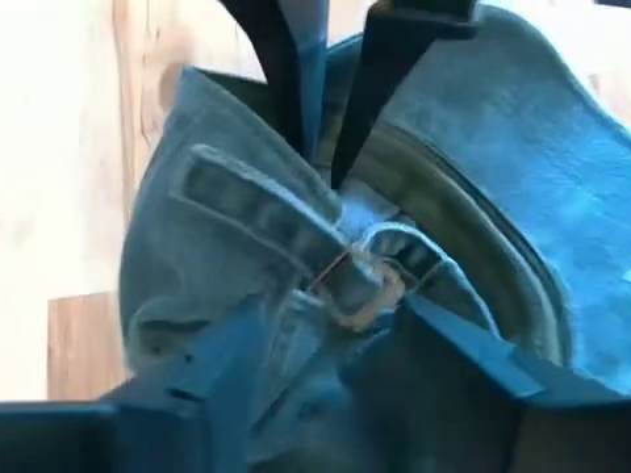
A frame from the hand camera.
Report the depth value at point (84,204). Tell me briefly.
I'd estimate 19.9 centimetres.

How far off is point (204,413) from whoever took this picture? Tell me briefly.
5.8 centimetres.

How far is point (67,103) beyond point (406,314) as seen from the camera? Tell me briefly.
11.3 centimetres.

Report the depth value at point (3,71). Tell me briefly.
Around 22.0 centimetres.

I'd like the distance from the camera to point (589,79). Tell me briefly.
It's 20.1 centimetres away.

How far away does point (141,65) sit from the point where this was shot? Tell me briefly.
21.6 centimetres.

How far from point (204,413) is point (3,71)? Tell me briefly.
Estimated: 25.0 centimetres.

